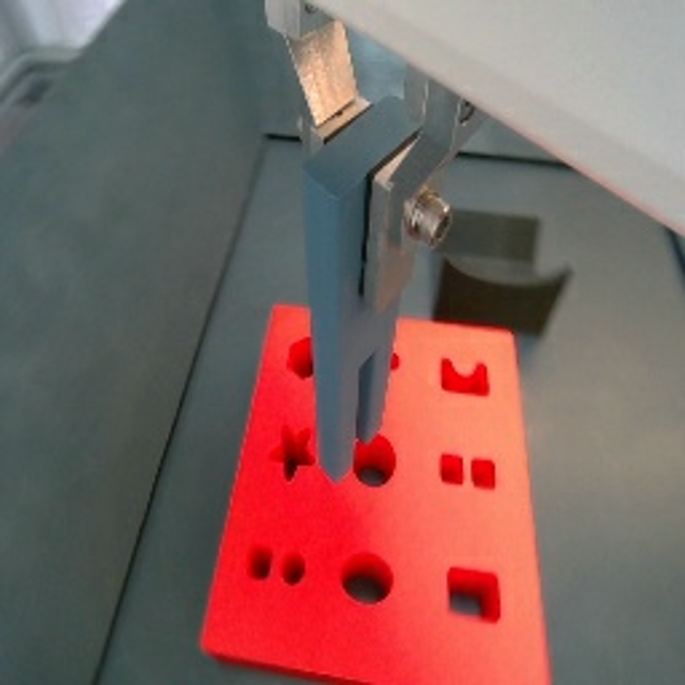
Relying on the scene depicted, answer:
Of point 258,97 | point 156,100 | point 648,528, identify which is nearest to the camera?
point 648,528

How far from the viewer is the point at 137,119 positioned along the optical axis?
0.438 meters

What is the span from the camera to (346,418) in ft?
0.615

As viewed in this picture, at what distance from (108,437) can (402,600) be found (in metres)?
0.257

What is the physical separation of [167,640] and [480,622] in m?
0.234

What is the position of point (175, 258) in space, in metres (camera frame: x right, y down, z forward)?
(-0.168, -0.069, 0.442)

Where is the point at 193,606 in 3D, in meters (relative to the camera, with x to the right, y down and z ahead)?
(-0.113, 0.157, 0.333)

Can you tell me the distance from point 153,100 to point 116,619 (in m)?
0.390

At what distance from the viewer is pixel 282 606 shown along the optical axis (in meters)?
0.287

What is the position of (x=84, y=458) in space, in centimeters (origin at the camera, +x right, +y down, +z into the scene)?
(-20.0, 6.8, 33.3)

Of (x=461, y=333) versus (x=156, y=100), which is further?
(x=156, y=100)

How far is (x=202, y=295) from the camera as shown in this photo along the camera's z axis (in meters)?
0.460

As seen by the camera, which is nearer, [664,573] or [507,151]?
[664,573]

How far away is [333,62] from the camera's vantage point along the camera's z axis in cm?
11.5

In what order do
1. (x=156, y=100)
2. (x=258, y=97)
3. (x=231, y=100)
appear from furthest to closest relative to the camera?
(x=258, y=97) > (x=231, y=100) > (x=156, y=100)

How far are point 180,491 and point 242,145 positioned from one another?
35.7cm

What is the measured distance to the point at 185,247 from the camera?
45.5 cm

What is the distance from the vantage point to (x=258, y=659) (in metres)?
0.273

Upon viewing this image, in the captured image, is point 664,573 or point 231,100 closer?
point 664,573

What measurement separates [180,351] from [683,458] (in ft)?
1.577

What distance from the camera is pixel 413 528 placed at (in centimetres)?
30.8

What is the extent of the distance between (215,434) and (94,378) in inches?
4.33

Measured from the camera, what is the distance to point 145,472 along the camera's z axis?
37.1cm
